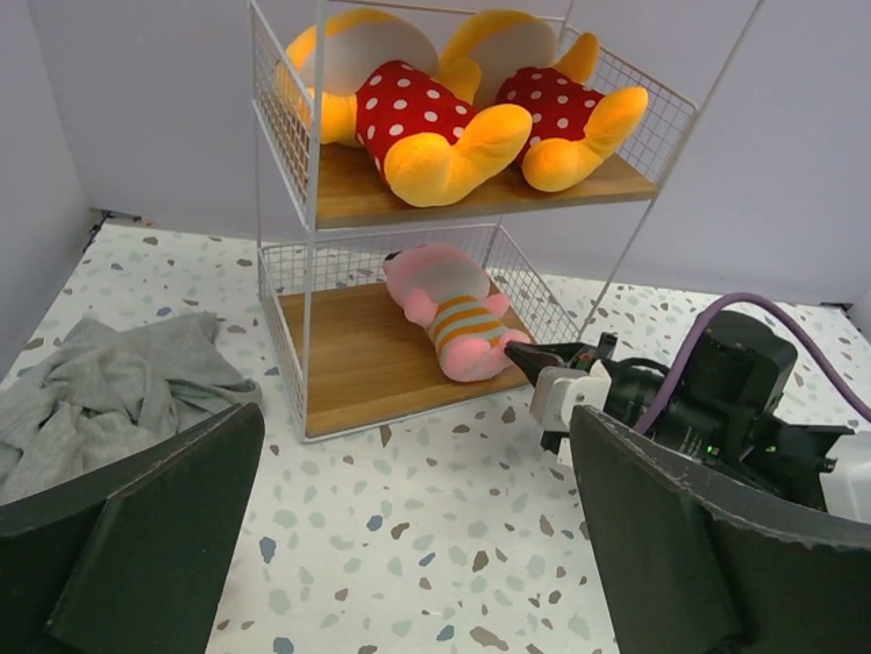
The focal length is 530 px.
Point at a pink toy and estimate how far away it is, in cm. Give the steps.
Pixel: (437, 282)
Opposite edges: (416, 248), (501, 371)
Size in pixels = √((501 - 416)² + (371 - 248)²) = 150 px
Real size ≈ 16.1 cm
Depth = focal length · real size / size in pixels = 530 · 16.1 / 150 = 56.9 cm
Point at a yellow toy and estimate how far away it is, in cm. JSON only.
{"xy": [581, 126], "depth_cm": 37.7}
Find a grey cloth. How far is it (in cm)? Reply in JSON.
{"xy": [113, 391], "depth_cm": 42.4}
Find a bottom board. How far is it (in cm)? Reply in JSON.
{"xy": [376, 374], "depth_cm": 55.4}
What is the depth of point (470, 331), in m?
0.533
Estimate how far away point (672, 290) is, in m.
0.804
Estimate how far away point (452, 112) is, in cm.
32.8
